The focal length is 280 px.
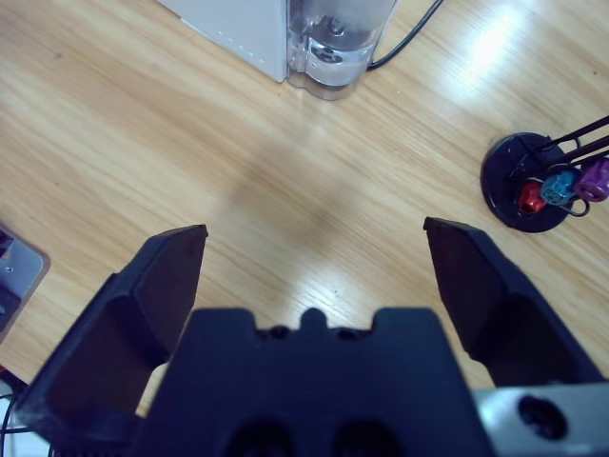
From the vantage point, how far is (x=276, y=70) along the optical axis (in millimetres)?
277

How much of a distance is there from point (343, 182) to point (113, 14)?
298 mm

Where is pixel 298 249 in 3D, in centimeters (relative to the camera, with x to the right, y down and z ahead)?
(-1.4, 0.8, 28.6)

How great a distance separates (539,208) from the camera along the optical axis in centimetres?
27.3

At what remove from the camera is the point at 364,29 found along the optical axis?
210 mm

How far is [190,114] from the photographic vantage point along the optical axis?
0.938 feet

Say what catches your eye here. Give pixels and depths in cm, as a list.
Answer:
- black capsule stand (502, 179): 30.2 cm

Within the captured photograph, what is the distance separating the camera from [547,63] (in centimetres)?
32.7

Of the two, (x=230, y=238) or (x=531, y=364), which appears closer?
(x=531, y=364)

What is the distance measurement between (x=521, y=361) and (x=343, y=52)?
246 millimetres

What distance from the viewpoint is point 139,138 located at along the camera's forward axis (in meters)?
0.28

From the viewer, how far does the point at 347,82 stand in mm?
276

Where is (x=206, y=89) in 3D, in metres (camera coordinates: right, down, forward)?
(-0.109, -0.157, 0.289)

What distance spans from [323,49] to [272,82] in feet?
0.27

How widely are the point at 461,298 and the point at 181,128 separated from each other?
295mm

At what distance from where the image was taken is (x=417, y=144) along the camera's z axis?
0.31 metres

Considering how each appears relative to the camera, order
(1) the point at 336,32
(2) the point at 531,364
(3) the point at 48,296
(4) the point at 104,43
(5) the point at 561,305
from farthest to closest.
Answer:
(5) the point at 561,305 → (4) the point at 104,43 → (3) the point at 48,296 → (1) the point at 336,32 → (2) the point at 531,364
